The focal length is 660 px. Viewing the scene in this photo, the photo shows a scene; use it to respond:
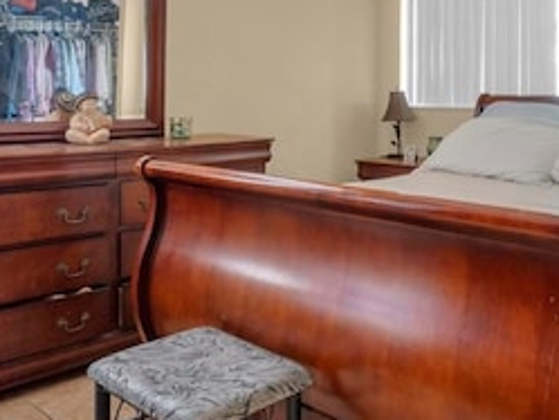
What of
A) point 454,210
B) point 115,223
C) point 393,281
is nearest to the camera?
point 454,210

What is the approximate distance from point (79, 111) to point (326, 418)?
183 centimetres

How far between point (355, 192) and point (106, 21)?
6.63 ft

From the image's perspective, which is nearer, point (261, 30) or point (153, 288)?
point (153, 288)

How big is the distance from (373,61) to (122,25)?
1.91 meters

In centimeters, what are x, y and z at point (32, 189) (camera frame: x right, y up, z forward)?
(-89, 9, 261)

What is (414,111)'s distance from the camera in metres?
4.29

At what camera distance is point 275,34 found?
3.87m

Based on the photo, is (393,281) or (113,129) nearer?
(393,281)

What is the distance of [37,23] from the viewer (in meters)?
2.94

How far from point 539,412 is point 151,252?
146 cm

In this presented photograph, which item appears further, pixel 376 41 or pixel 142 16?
pixel 376 41

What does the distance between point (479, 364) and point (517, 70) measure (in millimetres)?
2818

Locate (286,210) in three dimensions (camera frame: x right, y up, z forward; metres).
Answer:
(0.03, 0.01, 1.89)

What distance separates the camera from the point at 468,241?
1.43 m

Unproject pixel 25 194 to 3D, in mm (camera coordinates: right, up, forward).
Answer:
(-909, 74, 2596)

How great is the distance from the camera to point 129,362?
5.79ft

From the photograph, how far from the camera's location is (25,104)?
293 cm

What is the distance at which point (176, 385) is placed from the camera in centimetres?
164

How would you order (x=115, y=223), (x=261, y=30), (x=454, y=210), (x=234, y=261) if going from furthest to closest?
(x=261, y=30) → (x=115, y=223) → (x=234, y=261) → (x=454, y=210)

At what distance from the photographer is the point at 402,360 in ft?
5.14

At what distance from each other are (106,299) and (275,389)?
4.62 ft

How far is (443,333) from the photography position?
1.48 meters
